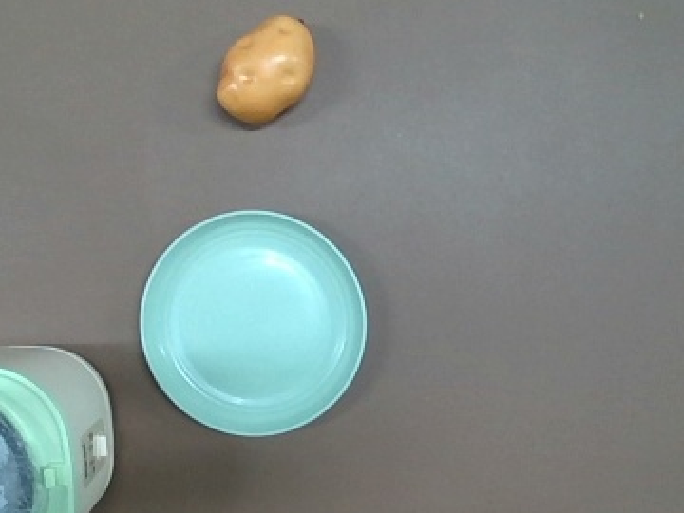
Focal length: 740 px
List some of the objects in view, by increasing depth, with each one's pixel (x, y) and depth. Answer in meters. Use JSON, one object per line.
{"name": "brown potato", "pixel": [266, 71], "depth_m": 0.587}
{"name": "turquoise plate", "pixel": [253, 323], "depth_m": 0.660}

